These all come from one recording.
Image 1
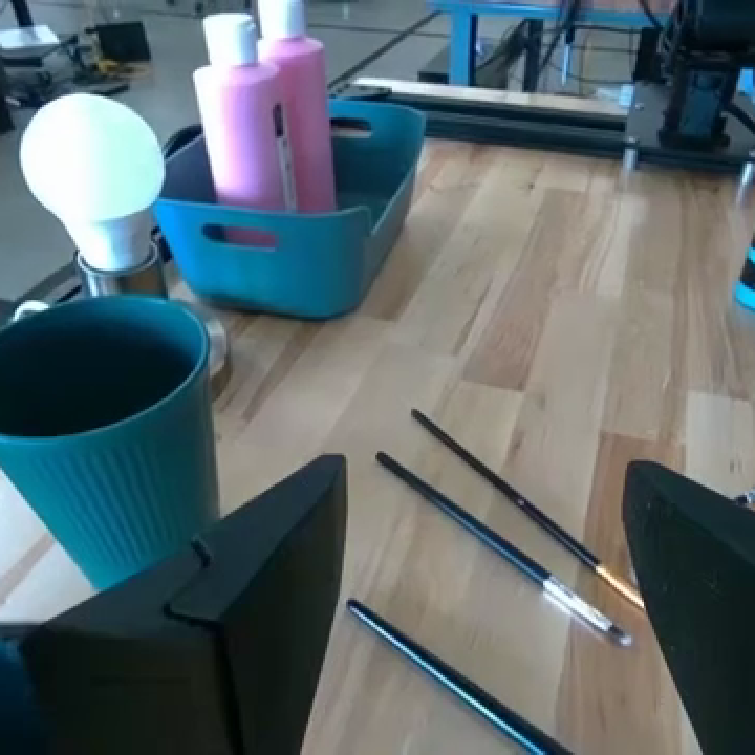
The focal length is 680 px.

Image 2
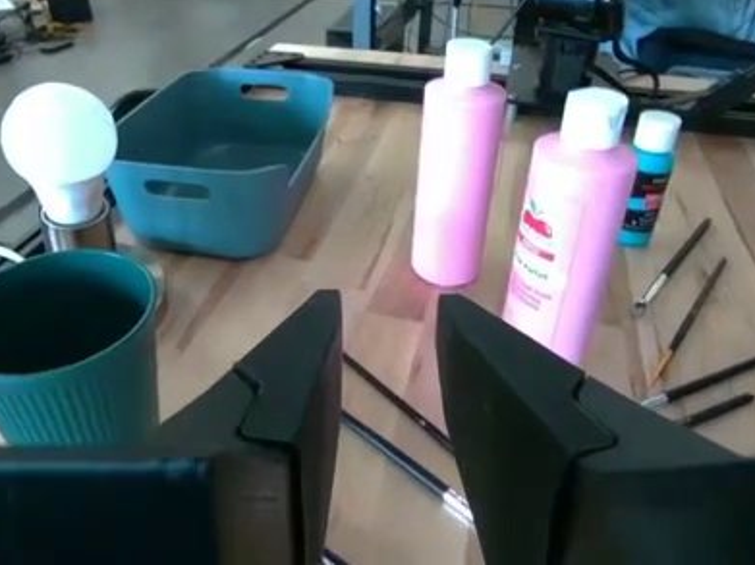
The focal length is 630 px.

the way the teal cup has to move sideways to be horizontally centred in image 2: right.
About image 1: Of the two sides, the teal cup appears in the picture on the left.
